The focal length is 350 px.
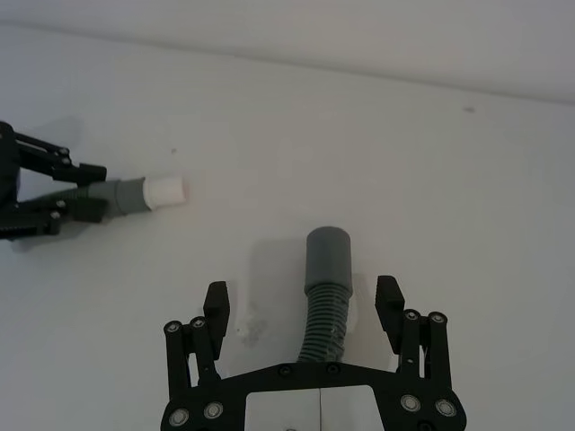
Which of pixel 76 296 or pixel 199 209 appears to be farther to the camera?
pixel 199 209

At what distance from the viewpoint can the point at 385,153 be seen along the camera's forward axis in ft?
0.968

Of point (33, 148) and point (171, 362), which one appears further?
point (33, 148)

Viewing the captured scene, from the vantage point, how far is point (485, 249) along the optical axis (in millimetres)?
229

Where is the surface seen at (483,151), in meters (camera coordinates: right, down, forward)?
(0.163, -0.054, 0.293)

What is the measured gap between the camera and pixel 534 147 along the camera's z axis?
0.294m

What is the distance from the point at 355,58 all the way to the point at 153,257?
0.983 feet

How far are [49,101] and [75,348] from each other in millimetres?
287

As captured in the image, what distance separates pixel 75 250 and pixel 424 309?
0.754ft

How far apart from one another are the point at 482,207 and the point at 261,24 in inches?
11.79

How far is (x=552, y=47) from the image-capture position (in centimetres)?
31.4

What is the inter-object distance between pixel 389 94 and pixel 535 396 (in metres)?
0.277

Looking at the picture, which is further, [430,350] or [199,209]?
[199,209]

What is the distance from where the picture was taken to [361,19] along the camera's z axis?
1.150 feet

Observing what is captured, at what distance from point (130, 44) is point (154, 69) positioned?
78 mm

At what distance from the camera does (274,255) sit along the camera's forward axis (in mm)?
232

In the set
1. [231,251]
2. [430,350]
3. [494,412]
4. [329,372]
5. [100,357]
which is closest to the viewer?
[329,372]

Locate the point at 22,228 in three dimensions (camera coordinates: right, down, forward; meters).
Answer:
(-0.162, 0.008, 0.212)

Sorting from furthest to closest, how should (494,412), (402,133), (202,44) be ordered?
(202,44) > (402,133) > (494,412)

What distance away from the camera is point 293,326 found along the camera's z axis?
7.83 inches

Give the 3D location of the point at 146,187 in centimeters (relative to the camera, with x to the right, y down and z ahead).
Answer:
(-10.2, -2.0, 25.4)

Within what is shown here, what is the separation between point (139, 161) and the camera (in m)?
0.299

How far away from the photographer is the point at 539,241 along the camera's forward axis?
23.2 cm
